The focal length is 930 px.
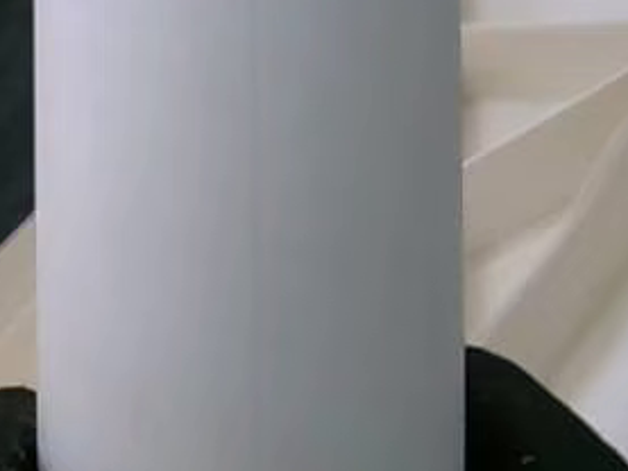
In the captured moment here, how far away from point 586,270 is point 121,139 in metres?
0.18

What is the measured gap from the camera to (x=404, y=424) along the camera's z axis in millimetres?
69

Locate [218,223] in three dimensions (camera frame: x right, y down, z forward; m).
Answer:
(-0.007, -0.001, 0.066)

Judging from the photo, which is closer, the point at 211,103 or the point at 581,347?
the point at 211,103

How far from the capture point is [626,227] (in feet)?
0.80

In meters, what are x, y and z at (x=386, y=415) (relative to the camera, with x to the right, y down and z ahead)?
(0.005, 0.013, 0.068)

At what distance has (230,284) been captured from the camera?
66mm

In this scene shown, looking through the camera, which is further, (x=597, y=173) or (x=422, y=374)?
(x=597, y=173)

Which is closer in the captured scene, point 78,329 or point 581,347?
point 78,329

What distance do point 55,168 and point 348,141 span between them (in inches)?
0.92

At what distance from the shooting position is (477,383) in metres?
0.08

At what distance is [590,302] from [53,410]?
18.2 centimetres

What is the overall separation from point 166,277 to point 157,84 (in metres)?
0.01

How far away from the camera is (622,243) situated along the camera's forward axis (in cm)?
24.2

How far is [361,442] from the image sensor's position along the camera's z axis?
0.07 m

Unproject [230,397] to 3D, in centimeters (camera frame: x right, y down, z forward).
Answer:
(-0.6, 1.2, 6.5)

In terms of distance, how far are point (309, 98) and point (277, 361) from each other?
0.02 metres

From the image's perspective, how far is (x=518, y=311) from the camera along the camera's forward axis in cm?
22.6

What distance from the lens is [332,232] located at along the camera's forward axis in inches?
2.65

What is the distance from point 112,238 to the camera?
69mm
